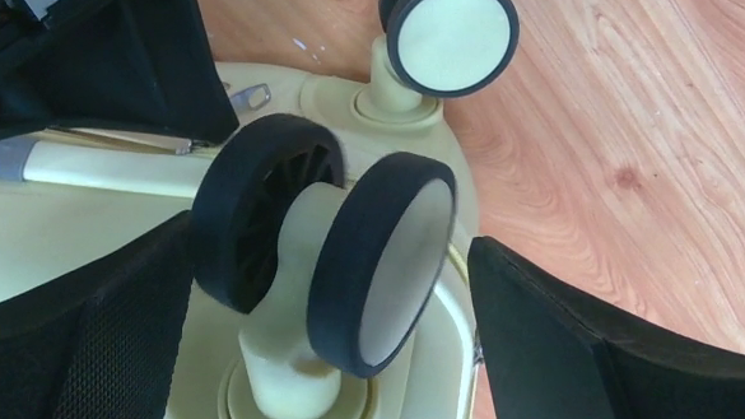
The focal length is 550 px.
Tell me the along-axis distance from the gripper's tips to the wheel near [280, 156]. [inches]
about 0.3 inches
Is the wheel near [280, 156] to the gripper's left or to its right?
left
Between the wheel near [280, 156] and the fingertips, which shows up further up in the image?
the wheel near [280, 156]
